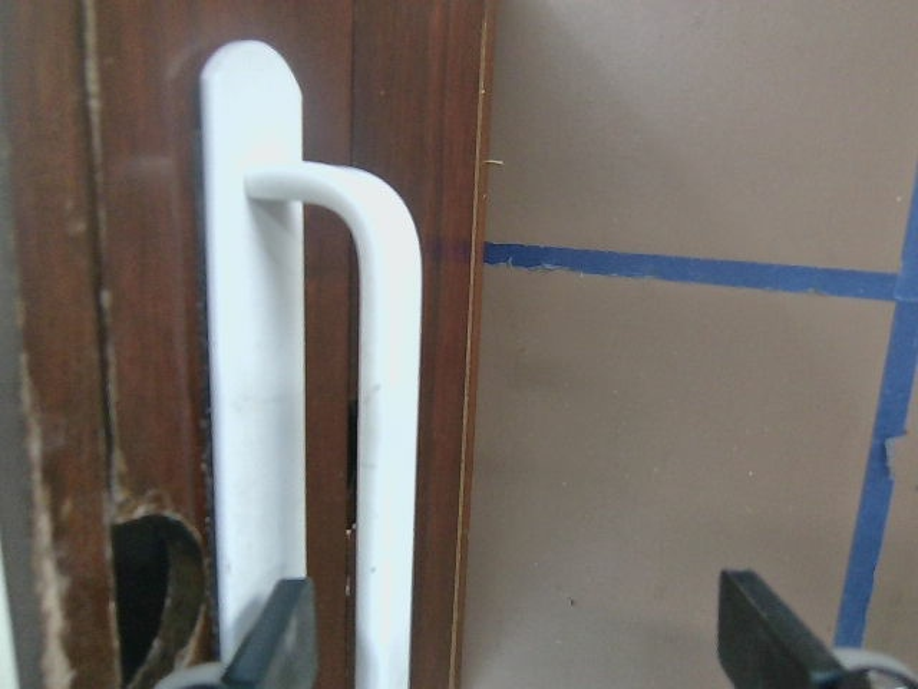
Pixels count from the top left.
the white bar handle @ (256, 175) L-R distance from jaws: left: 5.0 centimetres
